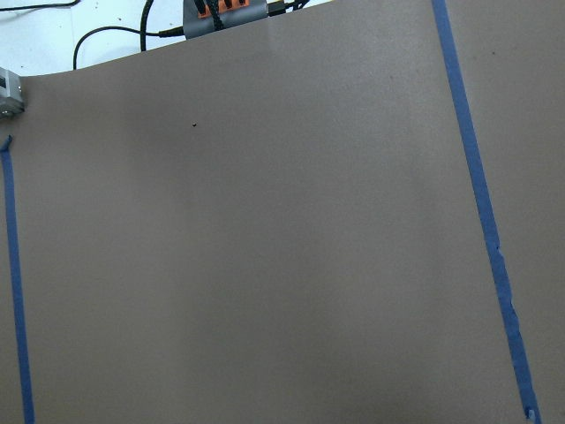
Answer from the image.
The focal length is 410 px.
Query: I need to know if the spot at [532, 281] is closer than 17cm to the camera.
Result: Nope.
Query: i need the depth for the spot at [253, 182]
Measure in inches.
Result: Around 13.4in.
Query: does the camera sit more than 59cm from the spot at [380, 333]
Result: Nope.
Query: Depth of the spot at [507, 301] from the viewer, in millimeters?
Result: Around 296mm.
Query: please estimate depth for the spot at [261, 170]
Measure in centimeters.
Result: Around 34.0cm.
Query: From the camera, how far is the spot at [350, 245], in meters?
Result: Around 0.321m.
